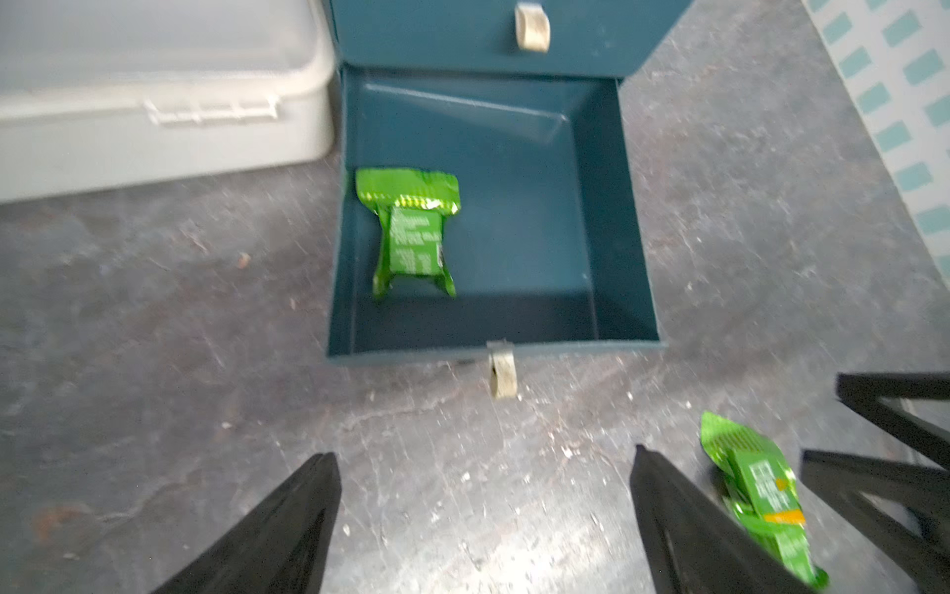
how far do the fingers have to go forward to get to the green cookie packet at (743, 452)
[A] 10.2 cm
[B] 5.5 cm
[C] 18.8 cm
A
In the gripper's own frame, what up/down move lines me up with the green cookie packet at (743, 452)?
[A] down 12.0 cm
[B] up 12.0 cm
A
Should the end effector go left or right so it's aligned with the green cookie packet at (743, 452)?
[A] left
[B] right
B
